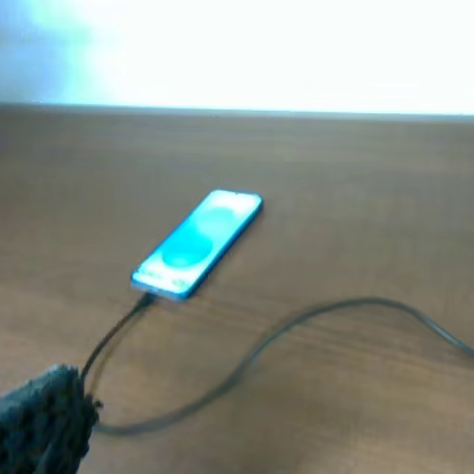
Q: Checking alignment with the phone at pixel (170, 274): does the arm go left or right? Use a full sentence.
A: To reach the phone at pixel (170, 274), the hand has to go left.
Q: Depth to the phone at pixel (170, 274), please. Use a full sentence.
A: The camera sees the phone at pixel (170, 274) at a depth of 16.7 in.
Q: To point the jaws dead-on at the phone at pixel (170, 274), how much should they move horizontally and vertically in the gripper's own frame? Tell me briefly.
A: Shift 4.8 in left and 5.5 in down.
